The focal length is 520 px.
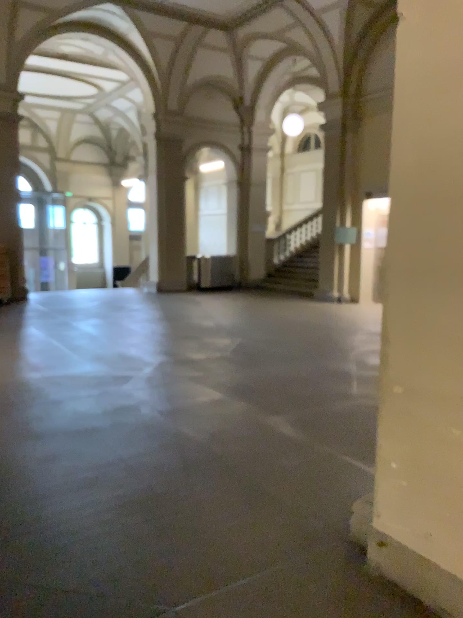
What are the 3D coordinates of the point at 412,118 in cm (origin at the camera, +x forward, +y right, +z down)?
(212, 73, -77)

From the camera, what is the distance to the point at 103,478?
3.34 metres

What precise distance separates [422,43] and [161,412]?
3456mm

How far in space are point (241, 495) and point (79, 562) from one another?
3.39ft

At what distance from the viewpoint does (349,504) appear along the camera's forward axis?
9.95ft

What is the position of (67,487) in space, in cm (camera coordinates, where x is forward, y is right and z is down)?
(321, -101, 111)

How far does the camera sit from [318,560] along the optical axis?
2525mm

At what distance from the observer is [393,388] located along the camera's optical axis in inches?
90.3

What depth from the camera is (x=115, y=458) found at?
364 centimetres

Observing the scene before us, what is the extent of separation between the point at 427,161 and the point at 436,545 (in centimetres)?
156

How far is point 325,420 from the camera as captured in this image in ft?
14.5

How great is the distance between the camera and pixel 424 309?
6.97 feet

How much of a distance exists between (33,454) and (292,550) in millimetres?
2037

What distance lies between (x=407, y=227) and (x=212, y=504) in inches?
75.3

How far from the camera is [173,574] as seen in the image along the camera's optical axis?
7.91ft

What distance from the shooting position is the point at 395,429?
230 centimetres

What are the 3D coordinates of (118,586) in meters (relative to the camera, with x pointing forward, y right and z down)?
(2.33, -0.51, 1.24)

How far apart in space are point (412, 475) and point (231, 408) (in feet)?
8.54
